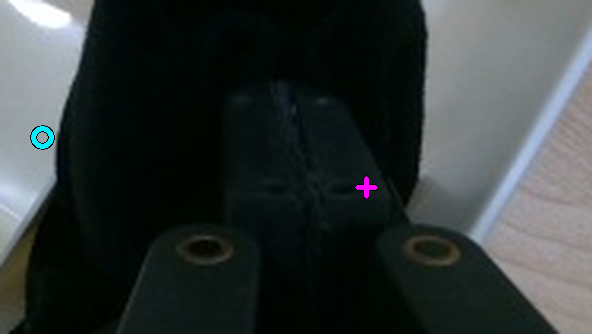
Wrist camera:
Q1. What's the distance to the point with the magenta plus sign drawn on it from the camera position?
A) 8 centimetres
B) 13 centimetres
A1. A

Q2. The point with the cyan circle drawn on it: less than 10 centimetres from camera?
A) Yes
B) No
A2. B

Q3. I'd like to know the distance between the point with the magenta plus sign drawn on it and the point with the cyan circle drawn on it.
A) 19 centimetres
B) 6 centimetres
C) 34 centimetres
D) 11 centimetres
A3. D

